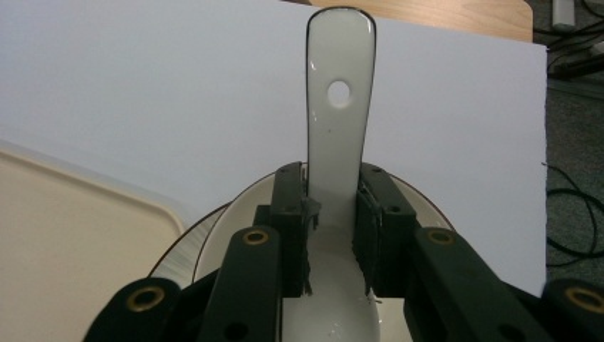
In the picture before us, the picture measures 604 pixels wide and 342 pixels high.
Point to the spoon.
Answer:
[338, 107]

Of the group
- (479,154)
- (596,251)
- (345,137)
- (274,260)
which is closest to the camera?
(274,260)

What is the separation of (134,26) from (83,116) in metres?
0.11

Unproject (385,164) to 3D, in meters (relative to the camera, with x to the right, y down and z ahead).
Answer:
(0.062, -0.004, 0.230)

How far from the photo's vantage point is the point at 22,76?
11.35 inches

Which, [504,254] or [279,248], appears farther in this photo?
[504,254]

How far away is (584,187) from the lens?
3.051 feet

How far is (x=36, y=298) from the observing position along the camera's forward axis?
0.20m

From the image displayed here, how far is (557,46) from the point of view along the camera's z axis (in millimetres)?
1181

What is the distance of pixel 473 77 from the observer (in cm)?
26.2

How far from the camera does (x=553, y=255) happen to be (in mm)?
849

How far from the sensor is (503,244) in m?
0.20

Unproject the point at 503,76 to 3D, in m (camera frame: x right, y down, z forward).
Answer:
(0.171, -0.080, 0.261)

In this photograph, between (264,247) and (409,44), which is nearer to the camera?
(264,247)

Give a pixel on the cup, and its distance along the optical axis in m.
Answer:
(235, 214), 0.142 m

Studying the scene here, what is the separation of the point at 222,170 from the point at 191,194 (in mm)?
29

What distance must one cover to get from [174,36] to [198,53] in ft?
0.12

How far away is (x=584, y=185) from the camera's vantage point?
931 mm
